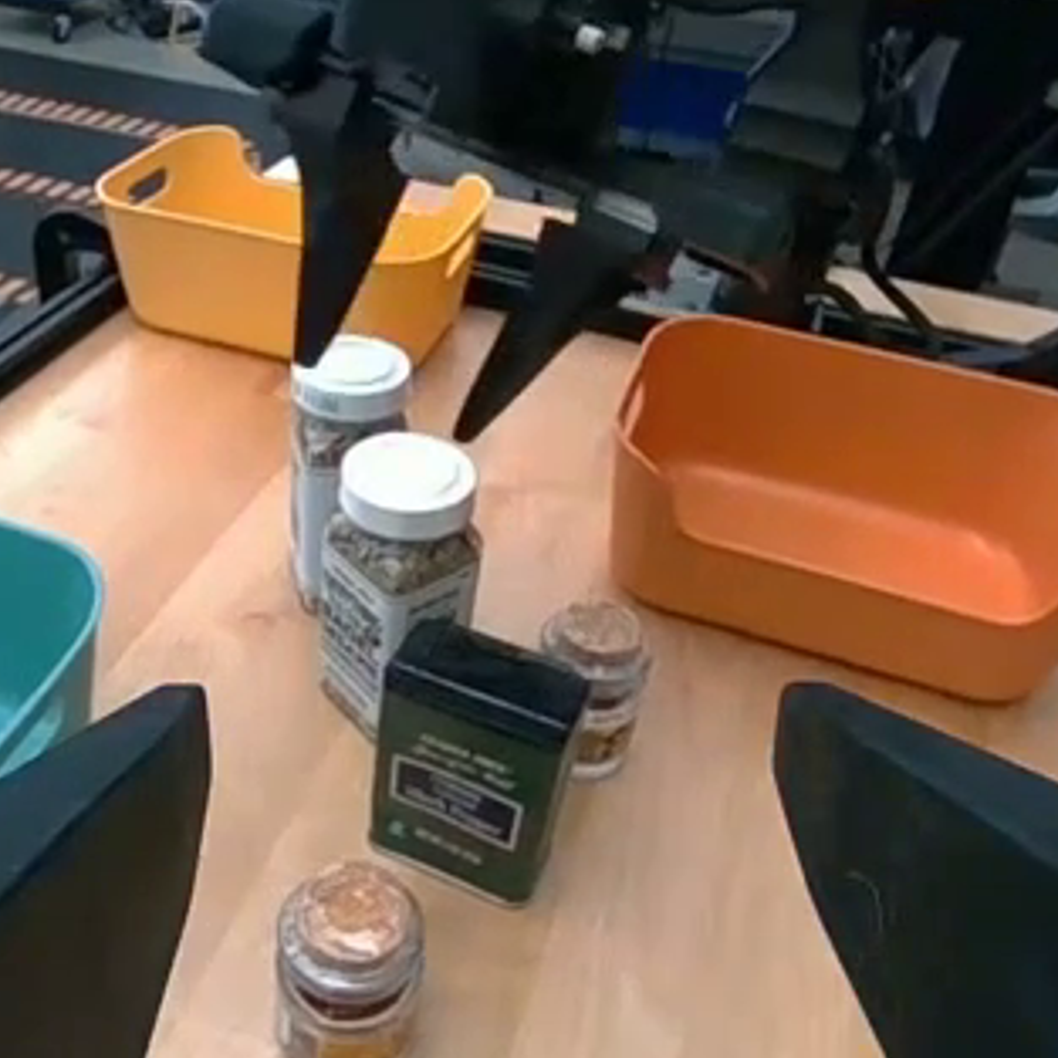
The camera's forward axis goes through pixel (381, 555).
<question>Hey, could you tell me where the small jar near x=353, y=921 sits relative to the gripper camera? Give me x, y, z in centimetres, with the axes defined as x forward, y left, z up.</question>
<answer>(28.3, 0.7, -9.5)</answer>
